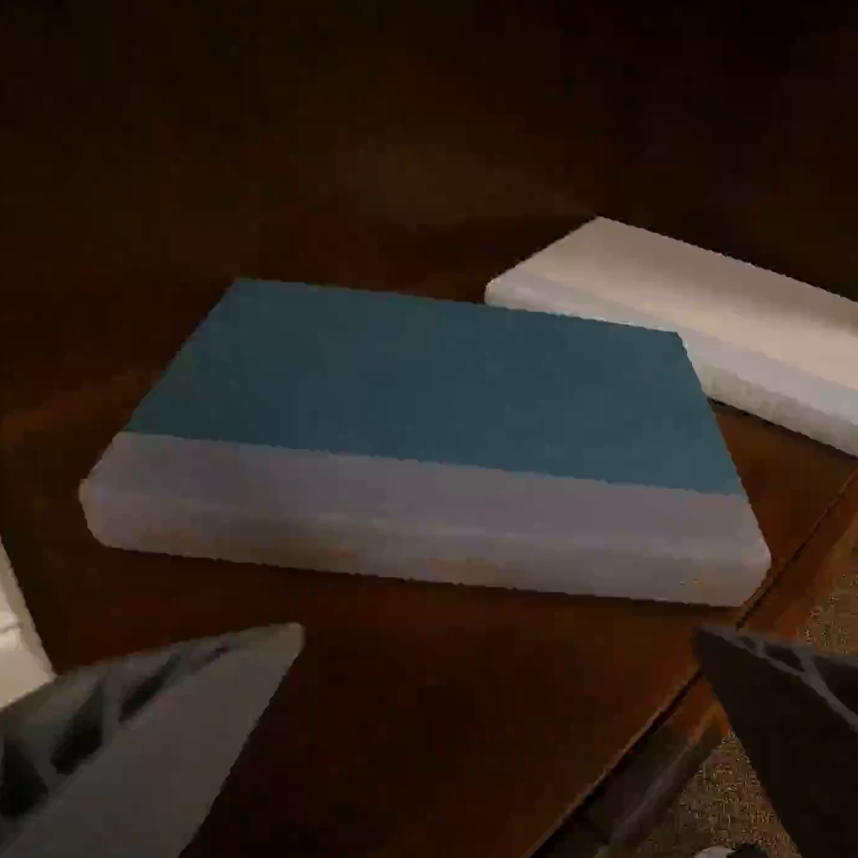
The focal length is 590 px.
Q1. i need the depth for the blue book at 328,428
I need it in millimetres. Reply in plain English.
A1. The camera sees the blue book at 328,428 at a depth of 228 millimetres.

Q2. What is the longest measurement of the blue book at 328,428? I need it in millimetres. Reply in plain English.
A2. The span of the blue book at 328,428 along its longest direction is 240 millimetres.

